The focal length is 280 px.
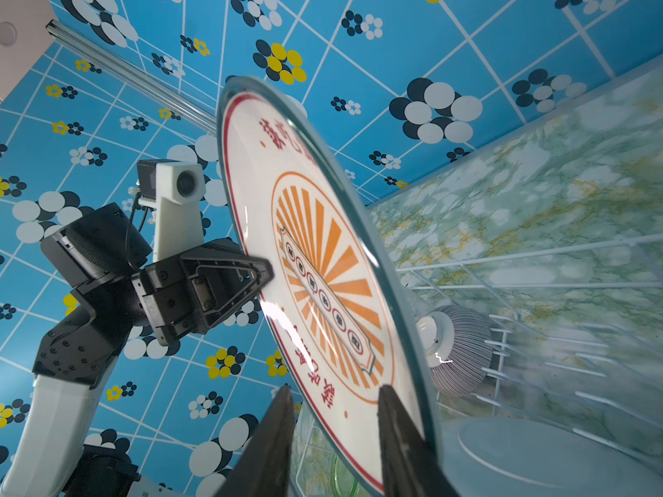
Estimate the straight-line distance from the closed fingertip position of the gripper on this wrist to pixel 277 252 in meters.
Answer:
0.128

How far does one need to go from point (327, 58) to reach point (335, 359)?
21.32 inches

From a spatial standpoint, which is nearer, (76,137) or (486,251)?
(486,251)

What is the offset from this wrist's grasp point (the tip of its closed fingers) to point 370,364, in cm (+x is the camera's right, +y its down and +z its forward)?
(1.8, 0.2, 3.3)

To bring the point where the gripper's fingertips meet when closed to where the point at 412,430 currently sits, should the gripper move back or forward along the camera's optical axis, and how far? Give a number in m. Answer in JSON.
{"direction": "back", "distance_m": 0.027}

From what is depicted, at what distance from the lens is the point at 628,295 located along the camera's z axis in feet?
0.885

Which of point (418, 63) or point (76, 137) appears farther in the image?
point (76, 137)

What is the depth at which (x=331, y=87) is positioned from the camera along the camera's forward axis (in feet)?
1.914

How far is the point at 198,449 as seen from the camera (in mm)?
749

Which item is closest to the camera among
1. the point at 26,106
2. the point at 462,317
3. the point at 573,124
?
the point at 462,317

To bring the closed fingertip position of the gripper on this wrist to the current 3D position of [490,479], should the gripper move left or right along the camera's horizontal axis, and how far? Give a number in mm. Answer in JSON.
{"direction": "right", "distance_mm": 106}

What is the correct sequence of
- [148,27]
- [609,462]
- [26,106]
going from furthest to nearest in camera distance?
[26,106], [148,27], [609,462]

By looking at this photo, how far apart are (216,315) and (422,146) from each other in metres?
0.578

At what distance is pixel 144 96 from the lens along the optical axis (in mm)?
771

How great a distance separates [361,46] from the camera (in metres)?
0.483

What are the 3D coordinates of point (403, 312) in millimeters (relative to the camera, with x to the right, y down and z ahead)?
(19, 16, 73)

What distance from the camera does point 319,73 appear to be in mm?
562

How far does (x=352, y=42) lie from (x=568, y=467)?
0.577m

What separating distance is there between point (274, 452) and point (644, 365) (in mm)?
343

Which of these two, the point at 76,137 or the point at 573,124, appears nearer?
the point at 573,124

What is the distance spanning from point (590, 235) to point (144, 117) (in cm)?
99.2

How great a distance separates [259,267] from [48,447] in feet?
1.087

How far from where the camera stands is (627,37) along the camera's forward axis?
34.2cm

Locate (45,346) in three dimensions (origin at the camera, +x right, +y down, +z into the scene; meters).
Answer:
(-0.292, 0.094, 0.290)

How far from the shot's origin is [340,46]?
1.625ft

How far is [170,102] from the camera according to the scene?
78.0 cm

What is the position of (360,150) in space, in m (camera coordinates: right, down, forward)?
(0.079, -0.246, 0.731)
